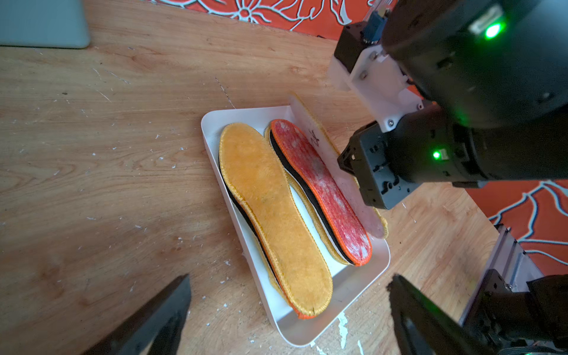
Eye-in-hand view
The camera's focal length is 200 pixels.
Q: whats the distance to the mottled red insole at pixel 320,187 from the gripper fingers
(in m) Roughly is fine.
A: roughly 0.21 m
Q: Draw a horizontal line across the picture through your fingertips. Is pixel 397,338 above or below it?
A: Pixel 397,338 appears below the fingertips in the picture.
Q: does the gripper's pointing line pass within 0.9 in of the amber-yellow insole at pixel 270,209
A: No.
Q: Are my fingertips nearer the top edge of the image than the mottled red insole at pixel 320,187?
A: No.
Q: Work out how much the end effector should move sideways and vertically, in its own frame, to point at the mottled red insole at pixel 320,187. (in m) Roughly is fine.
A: Shift 0.05 m right and 0.06 m down.
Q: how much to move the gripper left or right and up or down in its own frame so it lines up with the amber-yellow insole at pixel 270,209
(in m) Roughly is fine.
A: It's 0.02 m left and 0.05 m down.
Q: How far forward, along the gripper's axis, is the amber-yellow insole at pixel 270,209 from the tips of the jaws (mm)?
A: Estimated 128 mm.
